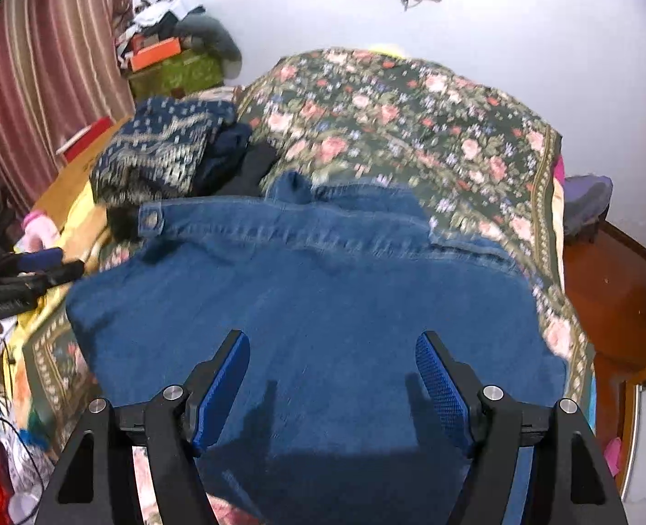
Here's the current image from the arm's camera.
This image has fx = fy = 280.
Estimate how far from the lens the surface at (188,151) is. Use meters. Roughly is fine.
0.32 m
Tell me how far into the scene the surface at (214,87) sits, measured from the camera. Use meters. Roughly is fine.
1.45 m
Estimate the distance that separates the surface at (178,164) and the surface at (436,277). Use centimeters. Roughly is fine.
32 cm
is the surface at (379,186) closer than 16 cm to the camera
no
